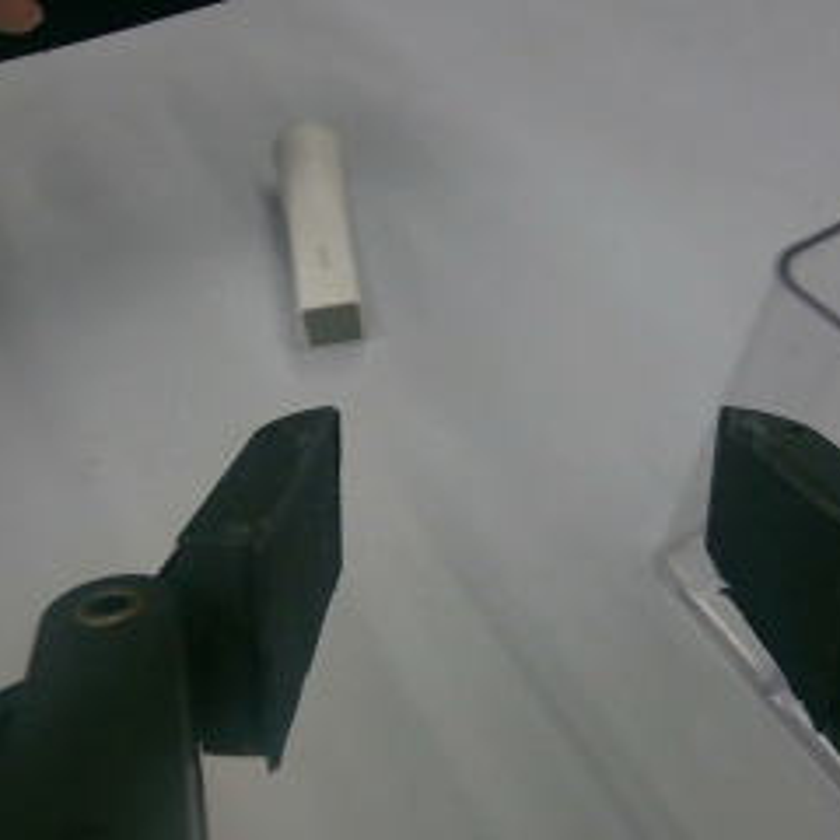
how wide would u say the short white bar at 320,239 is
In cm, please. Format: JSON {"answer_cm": 2.0}
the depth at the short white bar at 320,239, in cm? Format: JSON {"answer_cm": 25.1}
